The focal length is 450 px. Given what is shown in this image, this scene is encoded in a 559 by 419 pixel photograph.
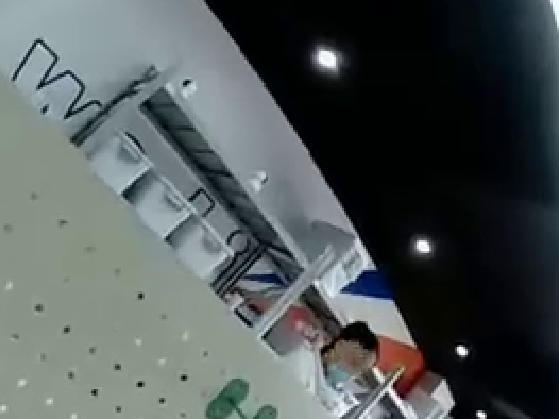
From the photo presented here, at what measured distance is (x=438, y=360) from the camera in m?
5.027

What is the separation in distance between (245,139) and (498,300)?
2496 millimetres

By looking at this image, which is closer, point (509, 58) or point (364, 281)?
point (509, 58)

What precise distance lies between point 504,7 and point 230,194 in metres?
1.945

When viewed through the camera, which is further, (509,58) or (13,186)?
(509,58)

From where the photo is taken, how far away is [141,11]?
8.181 ft

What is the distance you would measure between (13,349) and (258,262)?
308.2 centimetres

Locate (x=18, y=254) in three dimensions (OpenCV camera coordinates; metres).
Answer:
(-0.163, 0.019, 0.248)

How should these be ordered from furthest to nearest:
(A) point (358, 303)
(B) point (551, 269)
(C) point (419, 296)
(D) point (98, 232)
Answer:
(C) point (419, 296) → (A) point (358, 303) → (B) point (551, 269) → (D) point (98, 232)

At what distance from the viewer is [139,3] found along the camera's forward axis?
2472 mm

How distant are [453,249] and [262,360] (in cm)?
351.3

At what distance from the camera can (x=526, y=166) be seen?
246.5 centimetres

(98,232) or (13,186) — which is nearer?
(13,186)

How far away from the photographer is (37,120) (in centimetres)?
24.3

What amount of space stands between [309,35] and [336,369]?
2200 mm

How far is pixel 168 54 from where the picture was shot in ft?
8.719

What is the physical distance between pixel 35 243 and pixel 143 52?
2.602m

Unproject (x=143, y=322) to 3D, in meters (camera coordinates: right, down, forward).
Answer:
(-0.098, 0.078, 0.305)

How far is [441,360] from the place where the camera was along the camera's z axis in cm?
500.3

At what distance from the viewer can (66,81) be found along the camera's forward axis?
233.9cm

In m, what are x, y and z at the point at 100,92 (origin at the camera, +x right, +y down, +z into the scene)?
(-1.023, -0.743, 2.471)

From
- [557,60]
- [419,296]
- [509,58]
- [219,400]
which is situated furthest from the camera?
[419,296]

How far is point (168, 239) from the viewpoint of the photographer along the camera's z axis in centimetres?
235.2
